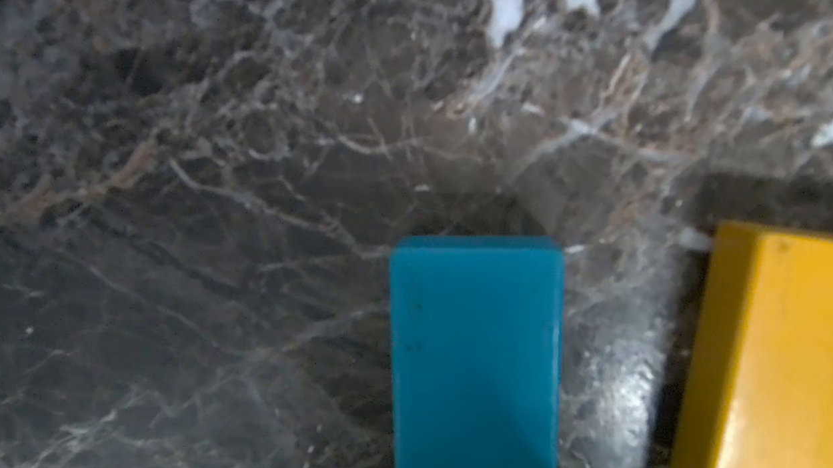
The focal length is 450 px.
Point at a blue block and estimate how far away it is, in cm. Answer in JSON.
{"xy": [478, 290], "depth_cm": 7.5}
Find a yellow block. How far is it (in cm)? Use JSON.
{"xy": [816, 307], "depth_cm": 7.3}
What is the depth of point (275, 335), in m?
0.094
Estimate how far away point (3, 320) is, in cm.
9.6
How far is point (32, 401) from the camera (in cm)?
9.9
